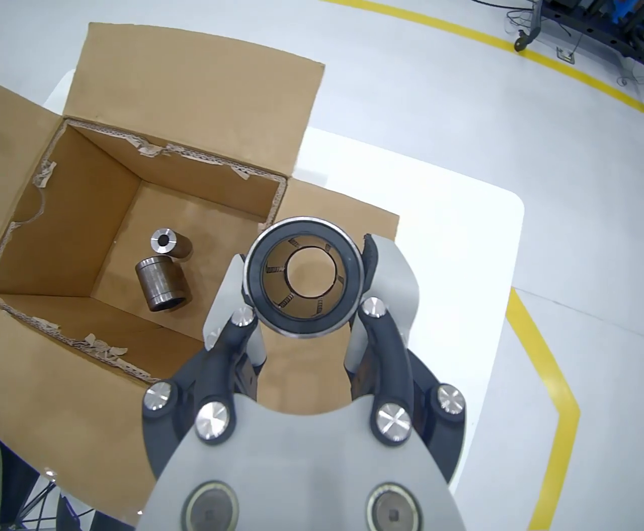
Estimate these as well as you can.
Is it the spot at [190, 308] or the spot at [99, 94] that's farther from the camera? the spot at [190, 308]
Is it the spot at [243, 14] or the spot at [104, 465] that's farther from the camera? the spot at [243, 14]
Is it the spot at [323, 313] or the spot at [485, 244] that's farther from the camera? the spot at [485, 244]
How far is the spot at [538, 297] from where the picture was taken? approx. 0.939 m
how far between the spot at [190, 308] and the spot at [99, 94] approx. 0.301 m
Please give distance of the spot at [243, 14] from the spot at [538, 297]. approx. 2.212 m
